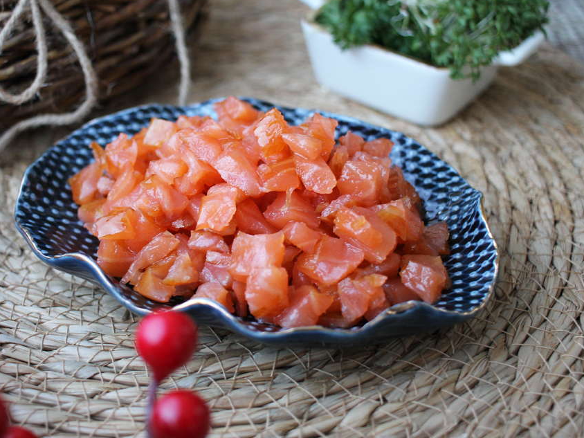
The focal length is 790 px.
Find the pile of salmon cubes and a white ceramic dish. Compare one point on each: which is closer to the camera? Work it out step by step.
Pile of salmon cubes: at (261, 216), depth ~ 28.8 cm
White ceramic dish: at (393, 70), depth ~ 38.7 cm
Comparison: 28.8 < 38.7
Closer: pile of salmon cubes
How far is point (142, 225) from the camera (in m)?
0.290
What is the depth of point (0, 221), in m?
0.343
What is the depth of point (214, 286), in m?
0.275
